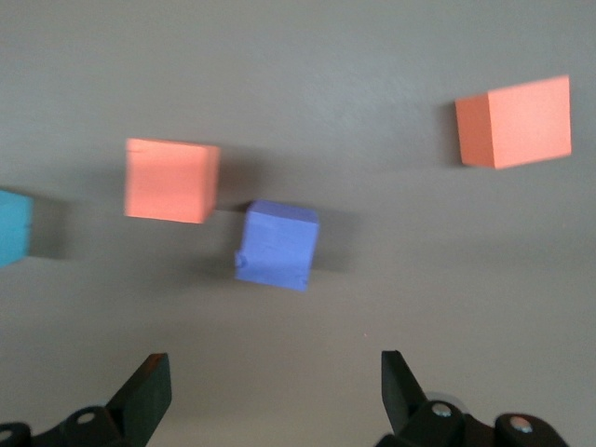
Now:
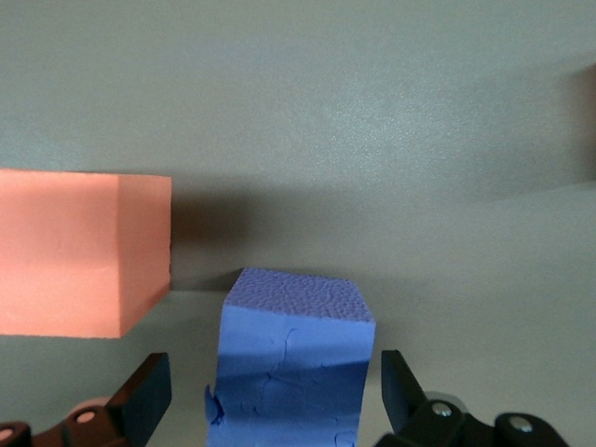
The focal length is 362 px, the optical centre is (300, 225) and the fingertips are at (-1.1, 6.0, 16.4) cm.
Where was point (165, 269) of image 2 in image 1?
[214, 198]
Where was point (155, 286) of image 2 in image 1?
[210, 206]
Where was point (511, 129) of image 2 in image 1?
[407, 133]
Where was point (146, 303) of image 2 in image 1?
[206, 212]
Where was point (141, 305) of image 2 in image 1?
[205, 213]
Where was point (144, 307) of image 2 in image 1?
[206, 214]
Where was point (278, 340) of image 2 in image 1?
[273, 229]
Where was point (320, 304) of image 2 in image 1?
[295, 216]
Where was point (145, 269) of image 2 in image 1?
[207, 196]
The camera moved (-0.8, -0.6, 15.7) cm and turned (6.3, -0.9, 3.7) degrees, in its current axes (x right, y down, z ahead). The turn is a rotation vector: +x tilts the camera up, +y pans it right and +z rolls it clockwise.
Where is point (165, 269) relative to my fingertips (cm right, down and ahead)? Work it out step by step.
Same point in image 1: (214, 198)
Lens distortion: small
Corrected for the turn = (214, 198) rotated by (-6.3, 0.9, -3.7) degrees = (220, 243)
Disparity in x = 220 - 165 = 55 px
Pixels from centre = 220 - 300 = -80 px
Depth = (focal length * move right - pixels from centre * move ahead) / disparity = (362 * (-0.8) - (-80) * 15.7) / 55 = (-289.6 - (-1256)) / 55 = 966.4 / 55 = 17.6 cm
Right of the camera = (x - centre x) * depth / focal length = (165 - 300) * 17.6 / 362 = -6.6 cm
Down from the camera = (y - centre y) * depth / focal length = (269 - 225) * 17.6 / 362 = 2.1 cm
Offset = (right, down, depth) - fingertips = (-6.6, 2.1, 17.6) - (-1.1, 6.0, 16.4) = (-5.5, -3.9, 1.2) cm
Between the fingers? no
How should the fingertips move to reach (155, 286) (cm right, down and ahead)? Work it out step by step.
Same point in image 1: (210, 206)
Lens distortion: small
Corrected for the turn = (210, 206) rotated by (-6.3, 0.9, -3.7) degrees = (216, 251)
Disparity in x = 216 - 155 = 61 px
Pixels from centre = 216 - 300 = -84 px
Depth = (focal length * move right - pixels from centre * move ahead) / disparity = (362 * (-0.8) - (-84) * 15.7) / 61 = (-289.6 - (-1318.8)) / 61 = 1029.2 / 61 = 16.9 cm
Right of the camera = (x - centre x) * depth / focal length = (155 - 300) * 16.9 / 362 = -6.8 cm
Down from the camera = (y - centre y) * depth / focal length = (286 - 225) * 16.9 / 362 = 2.8 cm
Offset = (right, down, depth) - fingertips = (-6.8, 2.8, 16.9) - (-1.1, 6.0, 16.4) = (-5.7, -3.2, 0.5) cm
Between the fingers? no
